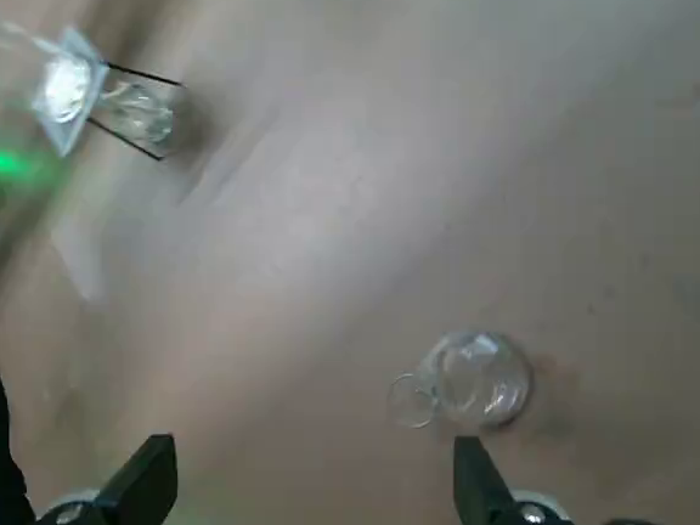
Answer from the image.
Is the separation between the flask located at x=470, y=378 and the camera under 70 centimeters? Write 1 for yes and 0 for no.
1

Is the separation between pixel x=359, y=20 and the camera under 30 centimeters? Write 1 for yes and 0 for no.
0

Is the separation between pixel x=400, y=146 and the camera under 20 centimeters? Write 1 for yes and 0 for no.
0

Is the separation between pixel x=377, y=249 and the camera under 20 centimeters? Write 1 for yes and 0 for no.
0

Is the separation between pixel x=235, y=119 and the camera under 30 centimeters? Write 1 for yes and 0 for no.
0

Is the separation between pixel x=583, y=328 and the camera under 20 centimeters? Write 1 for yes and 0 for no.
0

